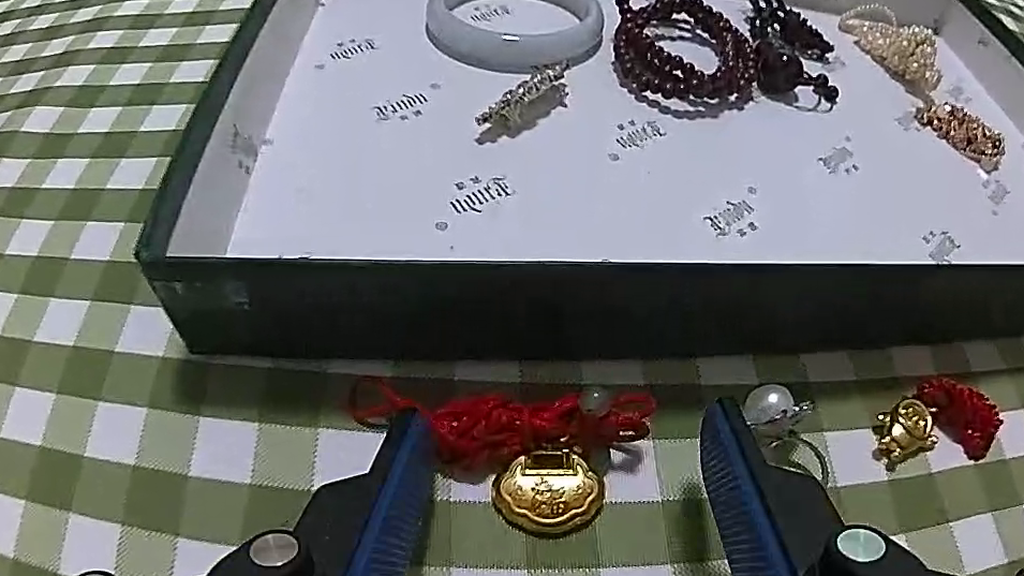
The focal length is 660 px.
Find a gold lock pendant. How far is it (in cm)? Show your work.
Location: (549, 492)
Edges: (492, 493), (604, 493)
Size in the image = 604 - 492 = 112 px
Real size ≈ 2.2 cm
Distance from the camera = focal length × real size / size in the image = 660 × 2.2 / 112 = 13.0 cm
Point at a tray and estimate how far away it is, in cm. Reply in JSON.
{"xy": [667, 306], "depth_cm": 13.5}
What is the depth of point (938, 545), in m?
0.127
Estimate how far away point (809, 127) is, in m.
0.229
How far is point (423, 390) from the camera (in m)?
0.140
